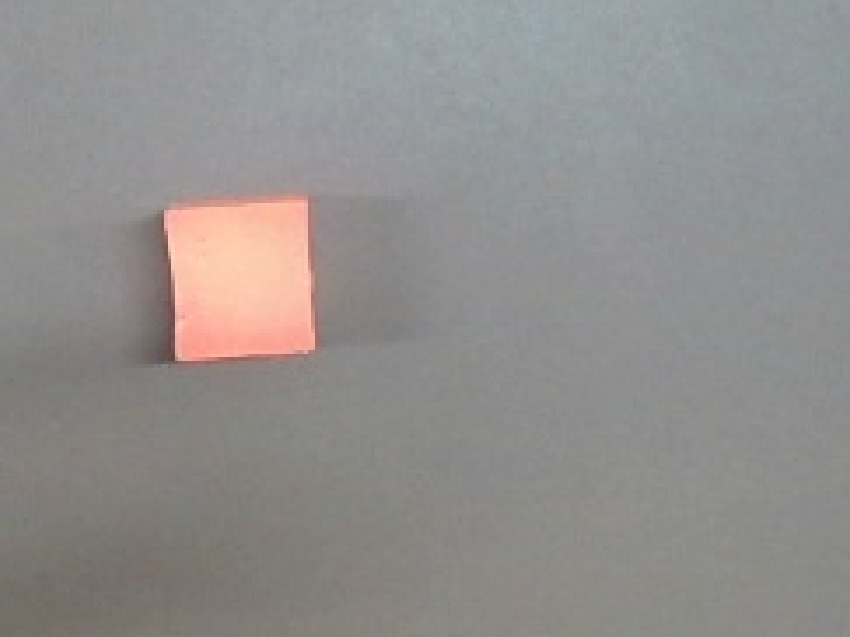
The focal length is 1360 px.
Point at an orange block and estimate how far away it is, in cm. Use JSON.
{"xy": [239, 250], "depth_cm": 55.8}
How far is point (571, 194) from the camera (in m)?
0.605
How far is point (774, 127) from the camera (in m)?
0.598
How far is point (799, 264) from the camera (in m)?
0.609
